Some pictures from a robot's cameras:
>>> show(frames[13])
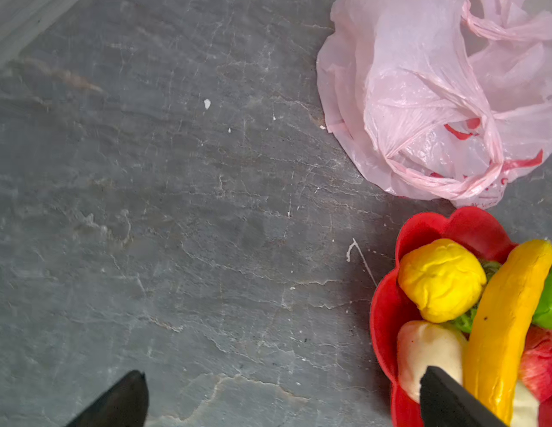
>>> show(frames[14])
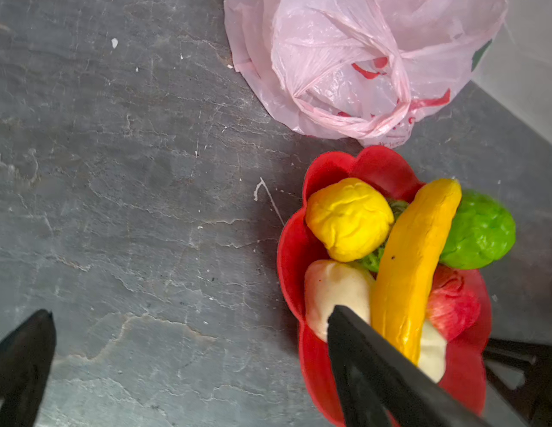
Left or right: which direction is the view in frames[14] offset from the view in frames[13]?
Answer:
right
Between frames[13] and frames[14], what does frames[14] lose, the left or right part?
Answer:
left
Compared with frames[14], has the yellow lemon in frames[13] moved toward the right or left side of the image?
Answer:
right
